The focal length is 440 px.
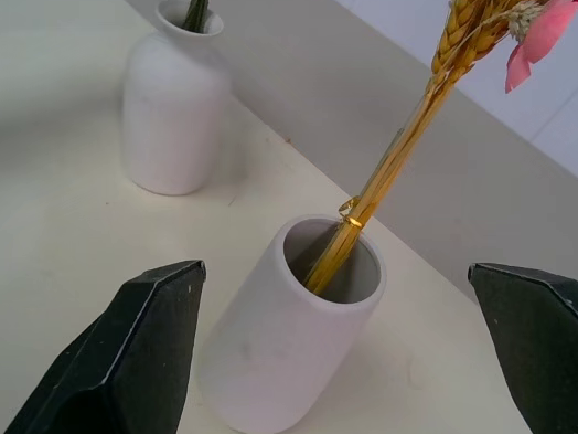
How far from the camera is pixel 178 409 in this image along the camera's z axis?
0.279 feet

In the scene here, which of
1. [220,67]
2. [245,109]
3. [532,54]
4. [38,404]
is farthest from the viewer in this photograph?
[245,109]

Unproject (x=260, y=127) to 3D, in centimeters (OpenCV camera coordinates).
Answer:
(-3.1, -9.9, 48.8)

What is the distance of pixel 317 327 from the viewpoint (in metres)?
0.189

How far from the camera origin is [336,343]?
20.1 cm

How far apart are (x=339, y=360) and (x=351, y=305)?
0.048 m

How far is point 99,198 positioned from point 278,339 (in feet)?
0.729

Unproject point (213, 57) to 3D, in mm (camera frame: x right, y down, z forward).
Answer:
(-52, -110, 306)

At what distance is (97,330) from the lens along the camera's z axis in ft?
0.216

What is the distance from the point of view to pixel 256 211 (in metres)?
0.402

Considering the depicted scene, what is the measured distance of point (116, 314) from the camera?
69 mm

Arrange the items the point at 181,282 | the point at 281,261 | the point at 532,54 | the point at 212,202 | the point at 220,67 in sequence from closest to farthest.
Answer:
the point at 181,282, the point at 532,54, the point at 281,261, the point at 220,67, the point at 212,202

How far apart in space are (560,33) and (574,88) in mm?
593

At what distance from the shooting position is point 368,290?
204mm

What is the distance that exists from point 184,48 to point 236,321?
0.181m

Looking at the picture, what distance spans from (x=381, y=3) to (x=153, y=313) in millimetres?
787

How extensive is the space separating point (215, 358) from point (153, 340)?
0.189 metres

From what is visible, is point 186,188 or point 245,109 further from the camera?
point 245,109

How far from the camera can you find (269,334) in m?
0.204

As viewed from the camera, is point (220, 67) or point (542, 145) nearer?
point (220, 67)

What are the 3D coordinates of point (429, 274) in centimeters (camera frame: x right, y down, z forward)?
(13.9, 5.7, 42.4)

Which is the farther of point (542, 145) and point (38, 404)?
point (542, 145)

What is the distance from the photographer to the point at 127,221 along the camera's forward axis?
1.140 ft
